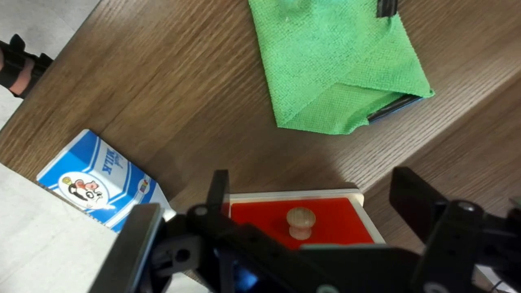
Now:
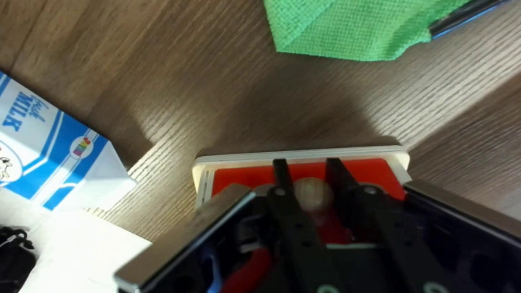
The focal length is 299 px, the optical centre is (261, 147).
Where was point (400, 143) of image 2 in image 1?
[357, 187]
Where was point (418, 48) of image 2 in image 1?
[363, 128]
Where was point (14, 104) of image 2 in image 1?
[106, 156]
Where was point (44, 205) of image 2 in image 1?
[113, 227]
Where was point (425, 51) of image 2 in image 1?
[367, 129]
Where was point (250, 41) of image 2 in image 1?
[261, 120]
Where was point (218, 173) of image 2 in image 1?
[233, 205]
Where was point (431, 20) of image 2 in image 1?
[368, 113]
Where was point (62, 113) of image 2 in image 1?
[129, 162]
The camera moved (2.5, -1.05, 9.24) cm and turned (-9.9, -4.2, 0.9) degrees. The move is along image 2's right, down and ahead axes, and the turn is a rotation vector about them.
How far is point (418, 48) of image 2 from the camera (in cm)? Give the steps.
Match in image 1: (363, 128)
Lens distortion: small
Without the rotation = (363, 128) rotated by (9.9, 4.2, -0.9) degrees = (391, 72)
Disparity in x = 391 - 418 = -27 px
Pixels from centre = 391 - 261 = 130 px
Depth = (focal length × move right - pixels from centre × move ahead) / disparity = (299 × 2.5 - 130 × 9.24) / (-27) = (747.5 - 1201.2) / (-27) = -453.7 / (-27) = 16.8 cm
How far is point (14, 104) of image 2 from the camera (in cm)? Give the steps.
Match in image 1: (106, 156)
Lens distortion: small
Without the rotation = (106, 156) rotated by (9.9, 4.2, -0.9) degrees = (131, 107)
Disparity in x = 131 - 14 = 117 px
Pixels from centre = 131 - 261 = -130 px
Depth = (focal length × move right - pixels from centre × move ahead) / disparity = (299 × 2.5 - (-130) × 9.24) / 117 = (747.5 - (-1201.2)) / 117 = 1948.7 / 117 = 16.7 cm
